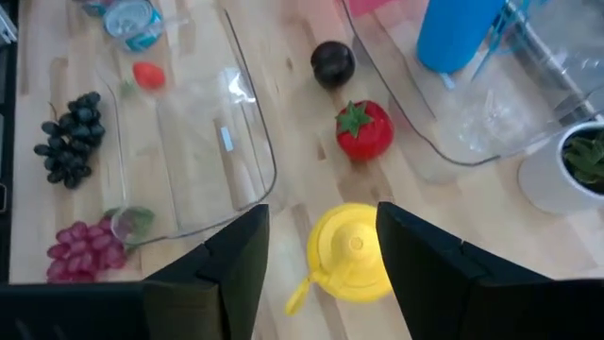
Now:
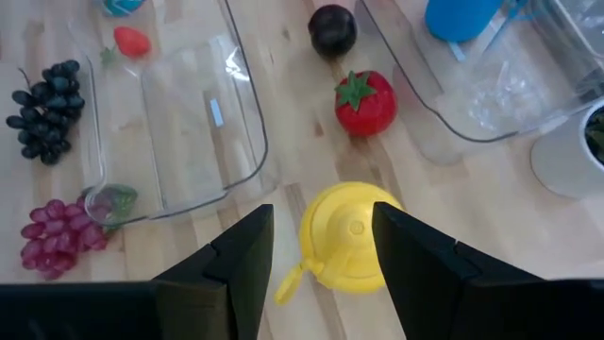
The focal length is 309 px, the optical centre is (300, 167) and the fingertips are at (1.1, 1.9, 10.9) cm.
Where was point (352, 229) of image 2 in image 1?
[353, 245]
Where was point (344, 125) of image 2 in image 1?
[345, 150]
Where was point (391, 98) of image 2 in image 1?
[387, 125]
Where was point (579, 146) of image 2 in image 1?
[557, 167]
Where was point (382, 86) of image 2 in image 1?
[379, 114]
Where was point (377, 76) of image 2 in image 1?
[374, 105]
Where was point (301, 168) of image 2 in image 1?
[306, 189]
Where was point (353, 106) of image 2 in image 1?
[353, 133]
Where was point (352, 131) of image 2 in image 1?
[352, 156]
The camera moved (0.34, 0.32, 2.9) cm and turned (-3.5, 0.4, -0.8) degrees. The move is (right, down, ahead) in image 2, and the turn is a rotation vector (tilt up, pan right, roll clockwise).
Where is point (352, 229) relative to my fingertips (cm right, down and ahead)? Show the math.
In image 1: (353, 245)
Lens distortion: small
With the camera's turn undone = (353, 245) rotated by (3.5, -0.4, 0.8) degrees = (349, 226)
Disparity in x = 349 - 352 = -3 px, too small to triangulate
Depth by eye: about 14.7 cm
Right of the camera = (x - centre x) * depth / focal length = (352 - 300) * 14.7 / 309 = 2.5 cm
Down from the camera = (y - centre y) * depth / focal length = (229 - 167) * 14.7 / 309 = 2.9 cm
From the fingertips = (right, down, depth) - fingertips = (2.5, 2.9, 14.7) - (1.1, 1.9, 10.9) = (1.4, 1.0, 3.8) cm
Between the fingers? no
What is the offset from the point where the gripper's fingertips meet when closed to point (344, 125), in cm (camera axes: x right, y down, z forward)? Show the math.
In image 1: (345, 150)
Lens distortion: small
With the camera's turn undone = (345, 150) rotated by (3.5, -0.4, 0.8) degrees = (343, 132)
Disparity in y = 132 - 125 = 7 px, too small to triangulate
Depth by eye: about 31.8 cm
Right of the camera = (x - centre x) * depth / focal length = (344 - 300) * 31.8 / 309 = 4.5 cm
Down from the camera = (y - centre y) * depth / focal length = (125 - 167) * 31.8 / 309 = -4.3 cm
From the fingertips = (right, down, depth) - fingertips = (4.5, -4.3, 31.8) - (1.1, 1.9, 10.9) = (3.4, -6.2, 20.9) cm
Between the fingers? no
